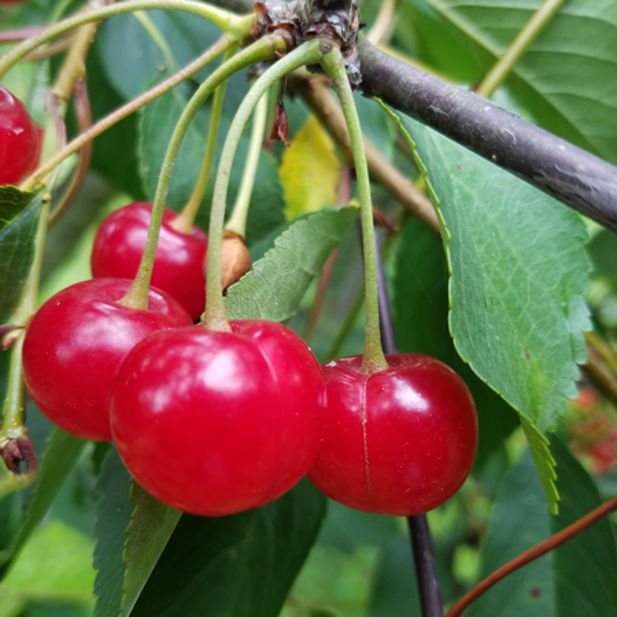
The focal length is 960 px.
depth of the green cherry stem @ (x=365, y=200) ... 10 centimeters
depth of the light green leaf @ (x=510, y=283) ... 11 centimeters
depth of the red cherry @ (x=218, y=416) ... 8 centimeters
